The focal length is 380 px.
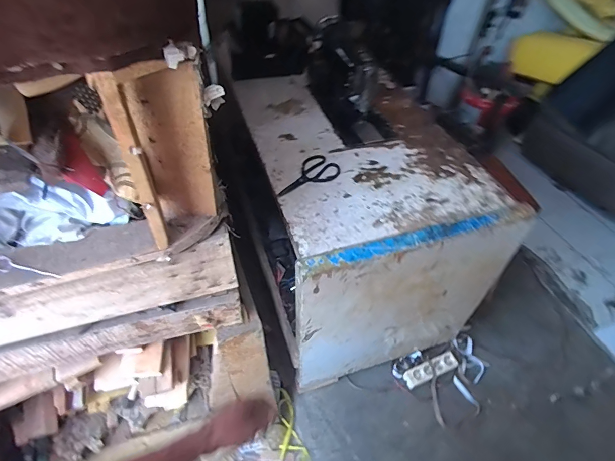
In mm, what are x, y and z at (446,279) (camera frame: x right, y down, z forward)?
(365, 129, 1001)

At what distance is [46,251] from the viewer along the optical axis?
608mm

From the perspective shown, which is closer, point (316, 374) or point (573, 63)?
point (316, 374)

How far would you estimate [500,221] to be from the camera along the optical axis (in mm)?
914

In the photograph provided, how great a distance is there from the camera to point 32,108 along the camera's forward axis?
469 millimetres

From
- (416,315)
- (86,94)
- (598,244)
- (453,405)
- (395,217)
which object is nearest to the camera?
(86,94)

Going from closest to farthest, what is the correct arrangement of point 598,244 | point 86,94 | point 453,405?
point 86,94, point 453,405, point 598,244

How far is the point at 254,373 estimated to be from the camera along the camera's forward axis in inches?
39.60

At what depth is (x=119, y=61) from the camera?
399 millimetres

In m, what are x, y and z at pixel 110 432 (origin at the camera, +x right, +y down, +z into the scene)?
(-0.518, 0.530, 1.003)

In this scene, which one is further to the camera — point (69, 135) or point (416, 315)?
point (416, 315)

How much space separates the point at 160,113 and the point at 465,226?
2.266ft

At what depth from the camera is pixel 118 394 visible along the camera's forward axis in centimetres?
101.3

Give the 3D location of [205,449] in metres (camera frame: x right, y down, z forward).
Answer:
(-0.140, 0.300, 0.522)

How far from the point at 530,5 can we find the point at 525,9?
0.026 m

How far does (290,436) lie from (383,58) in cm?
167.9

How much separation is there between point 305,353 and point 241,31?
1059 mm

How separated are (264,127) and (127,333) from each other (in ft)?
2.224

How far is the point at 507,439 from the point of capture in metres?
1.233

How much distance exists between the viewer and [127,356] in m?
0.888

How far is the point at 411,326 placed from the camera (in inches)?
46.31

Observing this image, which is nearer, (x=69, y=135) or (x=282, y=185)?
(x=69, y=135)

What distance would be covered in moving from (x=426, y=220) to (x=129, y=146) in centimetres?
67.3
